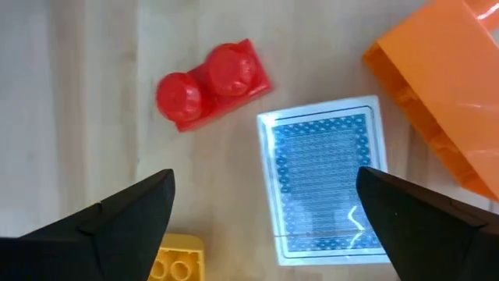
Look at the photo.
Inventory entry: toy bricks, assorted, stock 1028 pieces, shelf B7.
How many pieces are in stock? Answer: There are 1028 pieces in stock.
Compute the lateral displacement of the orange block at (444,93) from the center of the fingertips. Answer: Right by 0.078 m.
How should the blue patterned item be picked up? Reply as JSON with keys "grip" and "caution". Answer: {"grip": "pinch it gently by opposite edges", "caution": "avoid bending it or scratching its face"}
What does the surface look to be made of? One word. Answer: Wood
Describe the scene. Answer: A red toy brick with two round studs and a blue patterned card with a white border lie on a pale wooden surface. Part of a yellow brick shows at the bottom left, and a hollow-looking orange object is at the right. Two dark gripper fingers reach in from the lower corners.
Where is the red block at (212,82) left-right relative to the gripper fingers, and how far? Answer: Left by 0.029 m.
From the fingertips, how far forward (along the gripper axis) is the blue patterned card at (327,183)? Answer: 0.027 m.
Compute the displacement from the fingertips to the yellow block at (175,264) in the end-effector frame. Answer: Left by 0.057 m; down by 0.075 m; forward by 0.026 m.
